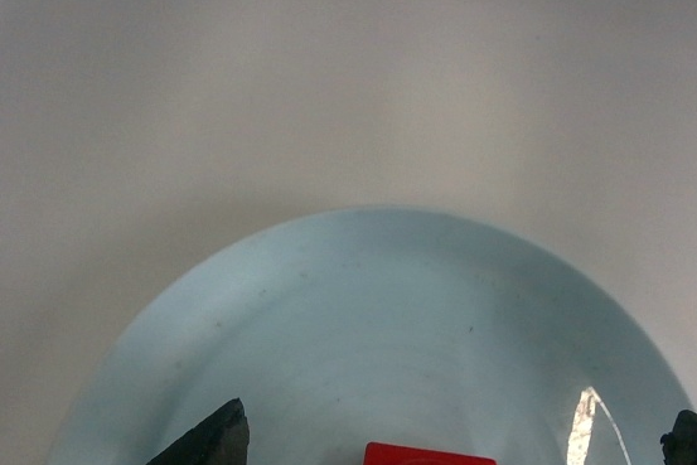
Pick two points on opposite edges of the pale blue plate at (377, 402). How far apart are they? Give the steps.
Real size ≈ 17.7 cm
Endpoints: (77, 402), (687, 402)
Size in pixels = 687 - 77 = 610 px
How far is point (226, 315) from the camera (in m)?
0.165
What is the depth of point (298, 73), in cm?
20.7
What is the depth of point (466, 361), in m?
0.165
